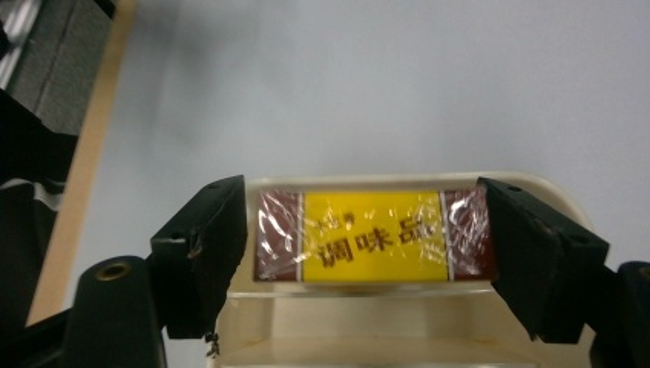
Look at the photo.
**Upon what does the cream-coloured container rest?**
On a pale tabletop

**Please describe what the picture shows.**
A yellow and brown package with Chinese characters sits between two black gripper fingers at a cream-coloured container on a pale tabletop.

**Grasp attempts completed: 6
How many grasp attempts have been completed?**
Six grasp attempts have been completed.

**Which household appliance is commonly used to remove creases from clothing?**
An iron

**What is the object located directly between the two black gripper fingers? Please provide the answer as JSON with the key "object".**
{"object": "yellow and brown seasoning box"}

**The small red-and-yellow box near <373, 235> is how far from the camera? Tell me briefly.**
Approximately 8.2 centimeters.

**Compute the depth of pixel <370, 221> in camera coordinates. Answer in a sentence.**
The camera is 8.3 centimeters from pixel <370, 221>.

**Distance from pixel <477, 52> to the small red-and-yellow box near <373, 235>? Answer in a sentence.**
The distance is about 22.8 centimeters.

